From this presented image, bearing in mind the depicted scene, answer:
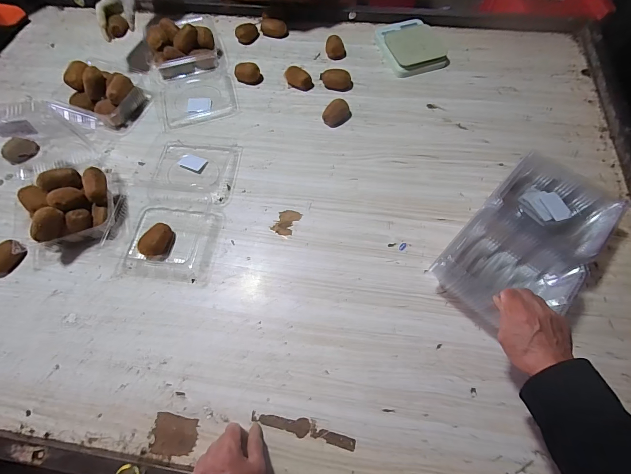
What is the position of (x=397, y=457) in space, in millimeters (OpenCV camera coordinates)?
(130, 349, 495)

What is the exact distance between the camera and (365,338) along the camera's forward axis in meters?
0.568

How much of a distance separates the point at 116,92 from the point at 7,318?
0.542m

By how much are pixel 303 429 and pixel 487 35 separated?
1061mm

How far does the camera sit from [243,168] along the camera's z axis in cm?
73.6

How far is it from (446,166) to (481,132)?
0.128 metres

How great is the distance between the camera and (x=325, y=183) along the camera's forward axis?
711 mm

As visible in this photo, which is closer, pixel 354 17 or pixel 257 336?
pixel 257 336

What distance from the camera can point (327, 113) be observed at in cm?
75.9

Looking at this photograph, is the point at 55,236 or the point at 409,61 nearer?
the point at 55,236

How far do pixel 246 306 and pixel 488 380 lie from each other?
0.449 m

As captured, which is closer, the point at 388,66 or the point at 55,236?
the point at 55,236

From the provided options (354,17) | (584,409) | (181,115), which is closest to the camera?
(584,409)

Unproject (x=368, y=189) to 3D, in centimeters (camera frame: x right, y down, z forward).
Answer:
(11.7, -10.5, 69.4)

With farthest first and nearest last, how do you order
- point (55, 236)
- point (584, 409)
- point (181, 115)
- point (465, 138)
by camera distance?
point (181, 115) > point (465, 138) > point (55, 236) > point (584, 409)

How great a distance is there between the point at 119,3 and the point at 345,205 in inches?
29.87

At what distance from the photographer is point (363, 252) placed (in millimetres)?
637

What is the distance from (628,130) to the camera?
670mm

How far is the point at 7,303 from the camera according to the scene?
0.629m

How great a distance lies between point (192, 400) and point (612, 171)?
0.950 meters

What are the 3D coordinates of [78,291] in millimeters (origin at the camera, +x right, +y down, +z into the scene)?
(-480, 110, 633)

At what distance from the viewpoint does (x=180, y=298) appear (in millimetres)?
619

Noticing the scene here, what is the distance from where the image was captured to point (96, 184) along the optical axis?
2.077 ft
